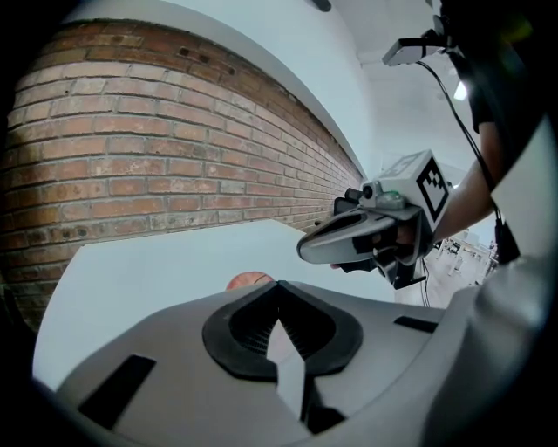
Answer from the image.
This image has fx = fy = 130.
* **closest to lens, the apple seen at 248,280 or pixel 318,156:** The apple seen at 248,280.
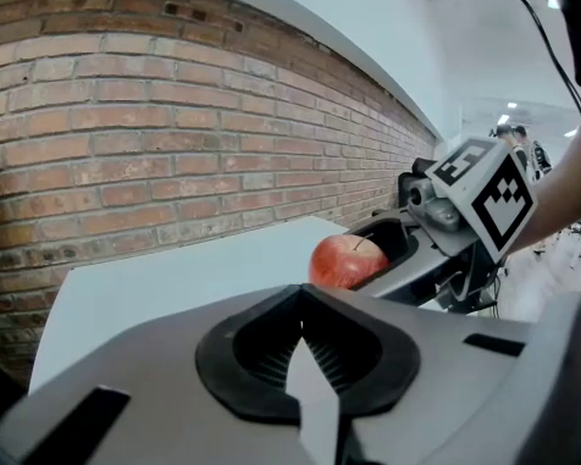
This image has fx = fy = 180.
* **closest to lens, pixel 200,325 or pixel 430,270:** Pixel 200,325.
